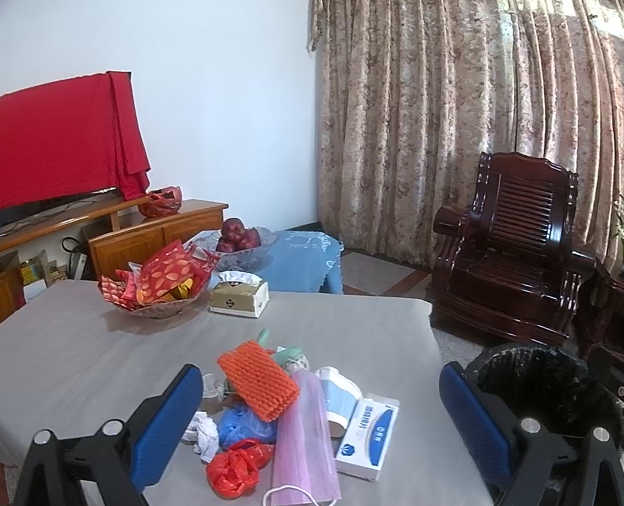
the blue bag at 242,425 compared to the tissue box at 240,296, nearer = The blue bag.
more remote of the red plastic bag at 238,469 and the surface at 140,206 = The surface at 140,206.
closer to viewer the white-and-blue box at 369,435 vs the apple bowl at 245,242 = The white-and-blue box.
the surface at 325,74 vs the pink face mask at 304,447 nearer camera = The pink face mask at 304,447.
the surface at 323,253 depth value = 116.7 cm.
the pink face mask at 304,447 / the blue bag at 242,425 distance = 8.2 cm.
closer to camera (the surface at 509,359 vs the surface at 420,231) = The surface at 509,359.
